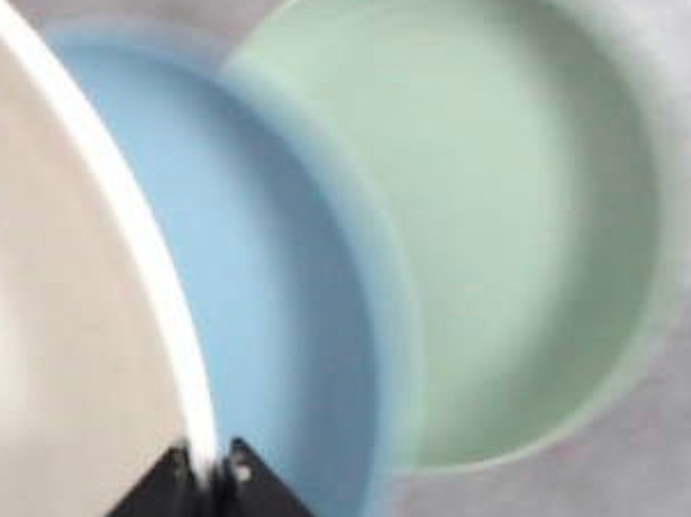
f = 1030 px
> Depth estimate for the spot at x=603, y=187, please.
The camera is 40 cm from the spot at x=603, y=187.
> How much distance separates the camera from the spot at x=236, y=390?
Roughly 30 cm.
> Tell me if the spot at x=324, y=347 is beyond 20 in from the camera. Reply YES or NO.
NO.
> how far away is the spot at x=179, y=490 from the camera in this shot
Estimated at 11 cm.
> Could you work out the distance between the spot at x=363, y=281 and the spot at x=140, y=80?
The distance is about 9 cm.
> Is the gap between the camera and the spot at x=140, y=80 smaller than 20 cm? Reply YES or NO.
NO.
